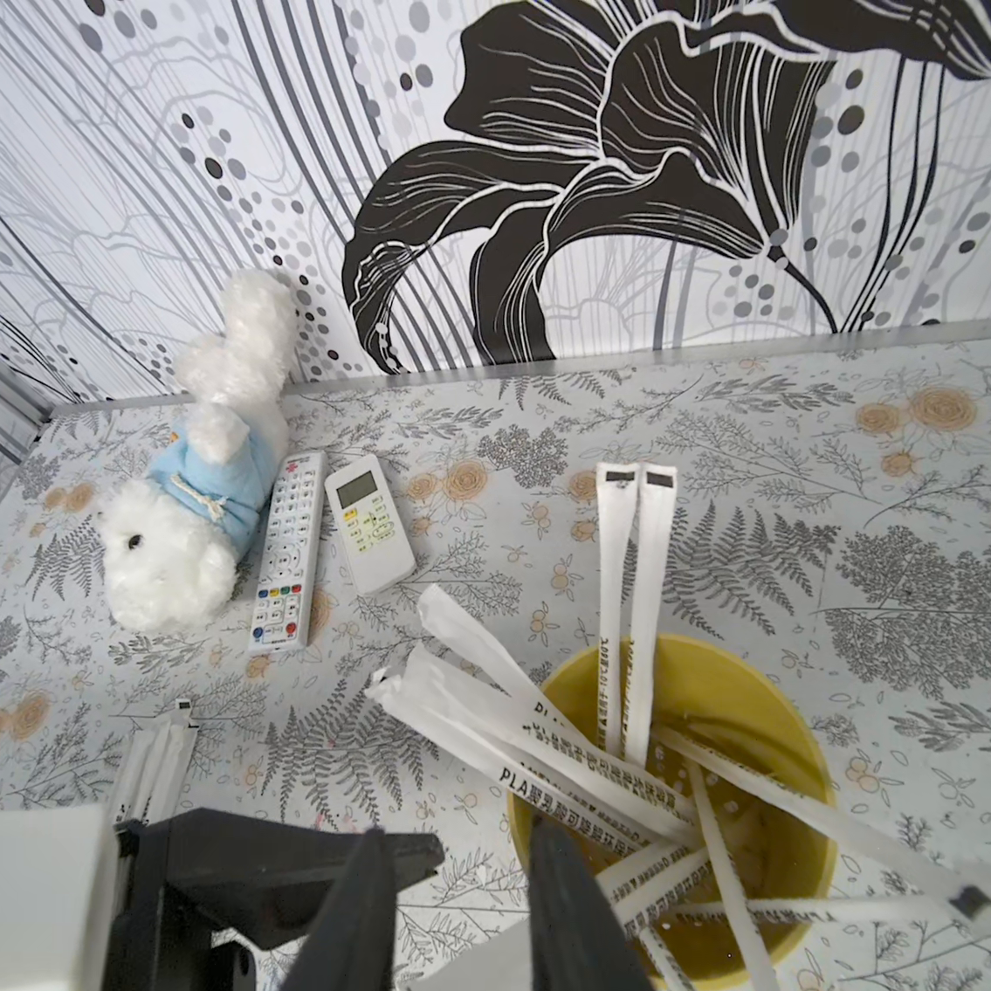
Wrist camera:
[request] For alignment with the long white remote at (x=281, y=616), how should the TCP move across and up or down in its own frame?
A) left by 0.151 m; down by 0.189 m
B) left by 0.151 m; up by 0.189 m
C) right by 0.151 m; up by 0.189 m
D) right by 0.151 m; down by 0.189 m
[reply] A
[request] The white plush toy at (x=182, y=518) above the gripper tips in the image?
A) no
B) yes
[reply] B
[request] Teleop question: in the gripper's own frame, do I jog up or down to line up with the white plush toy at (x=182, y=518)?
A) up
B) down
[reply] B
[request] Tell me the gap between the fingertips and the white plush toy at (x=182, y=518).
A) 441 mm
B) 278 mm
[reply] A
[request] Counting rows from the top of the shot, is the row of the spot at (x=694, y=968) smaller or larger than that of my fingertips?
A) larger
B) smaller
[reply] A
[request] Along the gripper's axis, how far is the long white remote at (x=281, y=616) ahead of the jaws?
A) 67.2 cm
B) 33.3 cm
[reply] B
